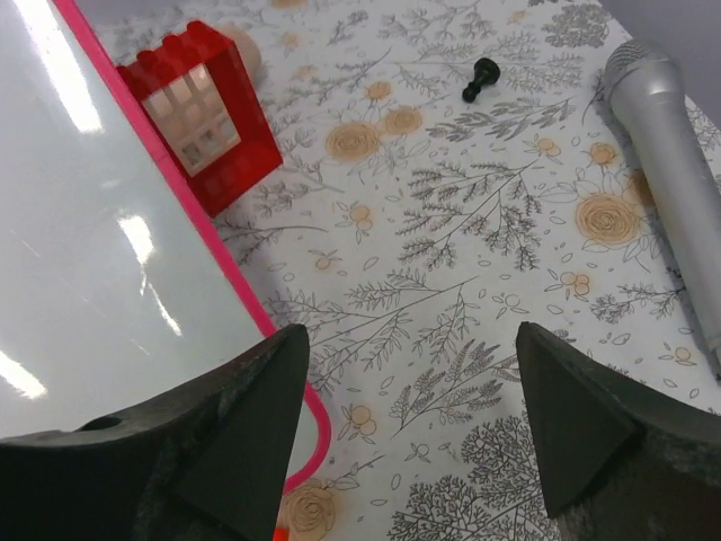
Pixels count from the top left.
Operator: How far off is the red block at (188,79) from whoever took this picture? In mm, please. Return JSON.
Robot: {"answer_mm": 268}
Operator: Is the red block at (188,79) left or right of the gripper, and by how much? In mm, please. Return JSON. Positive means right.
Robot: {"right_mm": -124}
